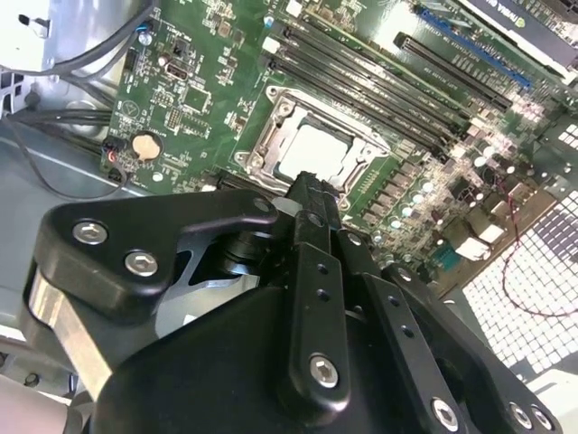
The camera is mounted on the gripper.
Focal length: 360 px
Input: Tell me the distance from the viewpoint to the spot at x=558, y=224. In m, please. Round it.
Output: ~0.25 m
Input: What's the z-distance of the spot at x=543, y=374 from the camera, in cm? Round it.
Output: ~21 cm
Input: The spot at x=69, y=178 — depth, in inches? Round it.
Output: ~10 in
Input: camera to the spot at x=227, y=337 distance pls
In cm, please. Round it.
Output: ~7 cm
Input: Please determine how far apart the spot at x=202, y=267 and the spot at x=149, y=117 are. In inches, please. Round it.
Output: ~8 in
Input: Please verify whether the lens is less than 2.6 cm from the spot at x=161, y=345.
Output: no
